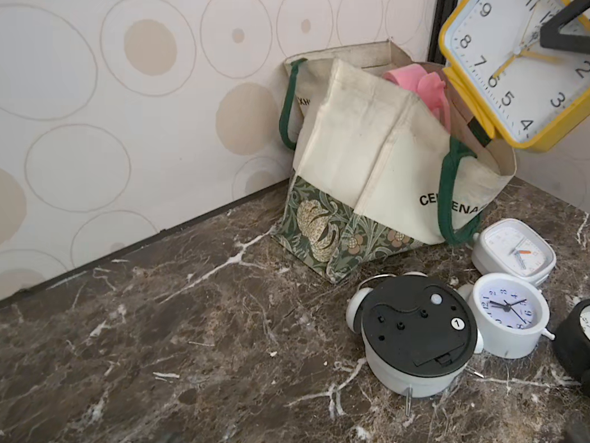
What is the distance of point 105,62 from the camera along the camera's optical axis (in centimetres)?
47.7

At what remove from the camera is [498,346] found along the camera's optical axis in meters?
0.370

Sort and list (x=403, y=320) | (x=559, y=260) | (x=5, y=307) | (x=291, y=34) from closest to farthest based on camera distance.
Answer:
(x=403, y=320) < (x=559, y=260) < (x=5, y=307) < (x=291, y=34)

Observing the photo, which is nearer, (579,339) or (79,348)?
(579,339)

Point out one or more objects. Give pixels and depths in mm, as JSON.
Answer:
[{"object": "canvas bag", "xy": [362, 157], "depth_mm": 449}]

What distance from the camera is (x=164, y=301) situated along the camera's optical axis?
1.558 ft

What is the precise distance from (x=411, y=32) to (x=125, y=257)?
0.610 meters

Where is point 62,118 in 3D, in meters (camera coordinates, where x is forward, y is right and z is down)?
(0.479, -0.246, -0.104)

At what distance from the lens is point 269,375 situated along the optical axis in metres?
0.391

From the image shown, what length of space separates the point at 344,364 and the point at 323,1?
492 millimetres

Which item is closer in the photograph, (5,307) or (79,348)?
(79,348)

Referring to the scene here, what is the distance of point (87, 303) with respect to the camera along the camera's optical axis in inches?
18.97

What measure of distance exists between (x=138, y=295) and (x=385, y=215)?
0.996 feet

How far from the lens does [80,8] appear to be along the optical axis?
443mm

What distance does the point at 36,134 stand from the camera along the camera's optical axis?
475mm

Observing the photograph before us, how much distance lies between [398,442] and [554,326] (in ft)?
0.787

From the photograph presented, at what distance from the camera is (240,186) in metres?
0.656

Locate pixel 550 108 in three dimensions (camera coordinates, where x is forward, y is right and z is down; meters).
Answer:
(0.281, 0.212, -0.089)
